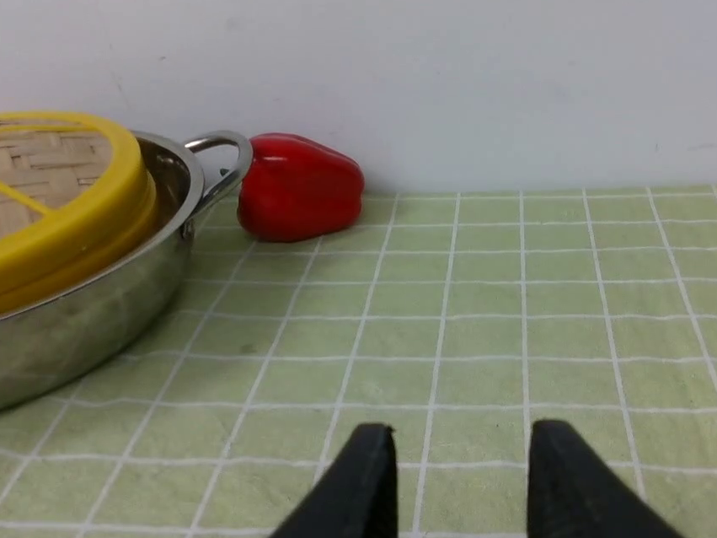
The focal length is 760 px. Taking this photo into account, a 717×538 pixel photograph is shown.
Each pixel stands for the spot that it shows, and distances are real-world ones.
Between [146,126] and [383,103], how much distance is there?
18.6 centimetres

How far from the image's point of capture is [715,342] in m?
0.396

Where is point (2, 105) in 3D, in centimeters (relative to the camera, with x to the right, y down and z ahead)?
(-27.0, -12.4, 61.8)

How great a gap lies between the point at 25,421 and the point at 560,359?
280 millimetres

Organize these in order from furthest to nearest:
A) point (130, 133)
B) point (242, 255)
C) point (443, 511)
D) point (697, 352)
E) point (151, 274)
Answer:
1. point (242, 255)
2. point (130, 133)
3. point (151, 274)
4. point (697, 352)
5. point (443, 511)

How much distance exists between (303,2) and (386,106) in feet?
0.300

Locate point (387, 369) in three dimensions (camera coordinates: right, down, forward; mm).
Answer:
(16, 55, 416)

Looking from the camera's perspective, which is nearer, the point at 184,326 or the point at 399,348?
the point at 399,348

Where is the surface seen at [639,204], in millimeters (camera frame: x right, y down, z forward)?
(206, -48, 547)

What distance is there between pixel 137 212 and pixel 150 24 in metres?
0.179

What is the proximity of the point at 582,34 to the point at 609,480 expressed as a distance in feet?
1.575

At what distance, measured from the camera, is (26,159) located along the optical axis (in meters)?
0.505

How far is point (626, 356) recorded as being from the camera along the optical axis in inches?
15.62

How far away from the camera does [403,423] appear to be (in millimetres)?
376

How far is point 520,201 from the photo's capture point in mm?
577

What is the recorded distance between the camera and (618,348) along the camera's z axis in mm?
404

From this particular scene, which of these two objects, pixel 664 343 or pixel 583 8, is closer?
pixel 664 343

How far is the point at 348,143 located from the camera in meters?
0.593

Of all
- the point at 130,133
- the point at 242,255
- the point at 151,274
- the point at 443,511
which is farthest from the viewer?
the point at 242,255

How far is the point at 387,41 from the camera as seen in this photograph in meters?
0.542

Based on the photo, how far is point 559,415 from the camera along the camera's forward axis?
14.34 inches

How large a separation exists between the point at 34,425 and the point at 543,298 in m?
0.287

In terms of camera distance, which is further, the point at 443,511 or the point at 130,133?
the point at 130,133
